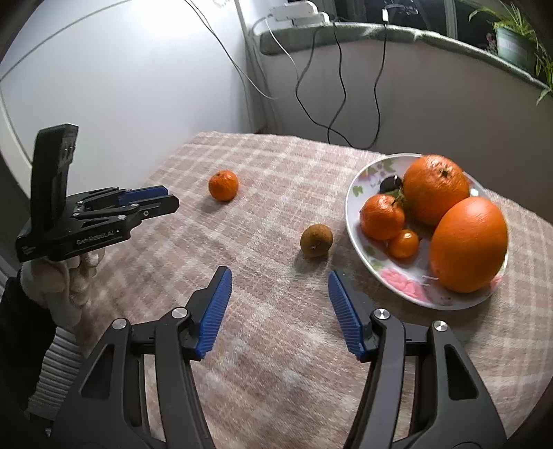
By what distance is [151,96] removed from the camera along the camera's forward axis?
1.101 ft

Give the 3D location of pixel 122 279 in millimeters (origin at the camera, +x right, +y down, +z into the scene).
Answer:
(-197, 78, 209)

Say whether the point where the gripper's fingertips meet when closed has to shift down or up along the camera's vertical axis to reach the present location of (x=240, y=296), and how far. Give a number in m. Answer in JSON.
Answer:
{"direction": "down", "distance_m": 0.033}

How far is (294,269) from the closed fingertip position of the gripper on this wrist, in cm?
6.1

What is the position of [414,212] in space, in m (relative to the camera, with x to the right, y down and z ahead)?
(0.125, -0.005, 0.166)

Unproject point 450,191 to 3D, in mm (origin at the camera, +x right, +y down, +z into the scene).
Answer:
(145, -22, 135)

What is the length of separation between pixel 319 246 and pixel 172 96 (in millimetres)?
446

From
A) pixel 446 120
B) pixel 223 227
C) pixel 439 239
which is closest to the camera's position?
pixel 439 239

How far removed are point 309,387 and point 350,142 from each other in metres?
0.598

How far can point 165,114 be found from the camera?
37.9 cm

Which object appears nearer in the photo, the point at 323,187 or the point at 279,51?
the point at 323,187

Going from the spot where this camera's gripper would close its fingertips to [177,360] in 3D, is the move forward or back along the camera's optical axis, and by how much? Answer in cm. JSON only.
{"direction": "back", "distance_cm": 8.0}

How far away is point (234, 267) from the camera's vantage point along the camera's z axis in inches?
7.89

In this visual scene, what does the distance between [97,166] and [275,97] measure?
0.529m

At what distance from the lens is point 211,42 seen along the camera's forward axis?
388 millimetres

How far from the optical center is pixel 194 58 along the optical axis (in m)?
0.376

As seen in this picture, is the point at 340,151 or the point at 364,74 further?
the point at 364,74

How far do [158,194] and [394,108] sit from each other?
1.786ft

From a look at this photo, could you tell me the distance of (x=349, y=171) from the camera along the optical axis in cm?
26.0

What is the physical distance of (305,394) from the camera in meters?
0.112

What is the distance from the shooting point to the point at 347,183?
246mm

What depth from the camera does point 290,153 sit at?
0.309 meters

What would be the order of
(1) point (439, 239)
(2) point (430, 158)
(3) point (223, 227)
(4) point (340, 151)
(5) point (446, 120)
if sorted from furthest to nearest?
(5) point (446, 120) > (4) point (340, 151) > (3) point (223, 227) > (2) point (430, 158) > (1) point (439, 239)

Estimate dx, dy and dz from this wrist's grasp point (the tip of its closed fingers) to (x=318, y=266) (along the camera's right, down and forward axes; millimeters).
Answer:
(35, 6, 56)

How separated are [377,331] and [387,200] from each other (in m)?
0.113

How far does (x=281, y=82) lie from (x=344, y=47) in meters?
0.223
